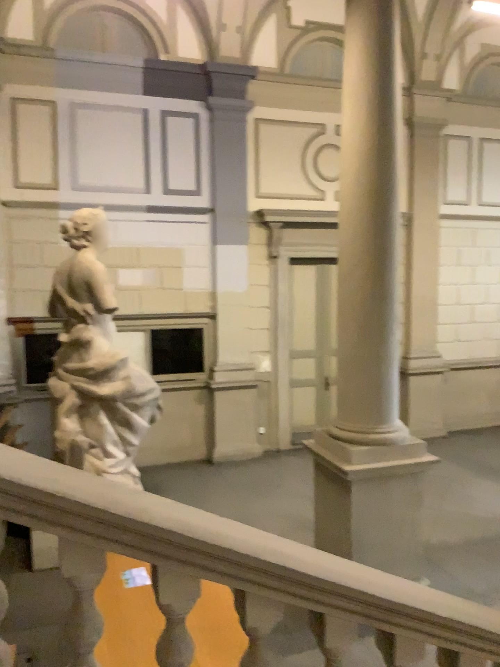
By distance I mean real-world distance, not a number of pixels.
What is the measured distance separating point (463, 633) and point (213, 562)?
0.94 meters

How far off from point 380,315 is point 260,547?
10.8ft

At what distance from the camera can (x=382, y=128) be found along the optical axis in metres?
4.62

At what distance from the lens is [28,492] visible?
1451mm

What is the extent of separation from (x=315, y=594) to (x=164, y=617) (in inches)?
19.3

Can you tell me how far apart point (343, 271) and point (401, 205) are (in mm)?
752

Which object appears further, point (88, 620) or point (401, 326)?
point (401, 326)

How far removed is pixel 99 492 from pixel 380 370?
3.53 metres

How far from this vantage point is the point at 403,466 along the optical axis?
4.68 metres

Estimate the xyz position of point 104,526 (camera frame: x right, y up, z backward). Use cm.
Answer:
(-41, -54, -154)

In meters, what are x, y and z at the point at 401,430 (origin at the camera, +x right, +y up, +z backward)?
(1.31, -0.86, -4.88)

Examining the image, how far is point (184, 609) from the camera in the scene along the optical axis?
1771 millimetres

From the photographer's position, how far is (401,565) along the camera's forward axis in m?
4.49

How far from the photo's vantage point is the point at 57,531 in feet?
5.06

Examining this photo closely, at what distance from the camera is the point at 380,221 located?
15.3 feet

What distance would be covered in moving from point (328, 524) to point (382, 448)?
0.86 meters

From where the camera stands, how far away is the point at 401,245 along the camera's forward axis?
4758 millimetres

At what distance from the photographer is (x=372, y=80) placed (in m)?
4.57

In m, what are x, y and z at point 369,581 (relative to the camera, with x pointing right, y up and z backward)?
(0.40, -0.85, -1.89)
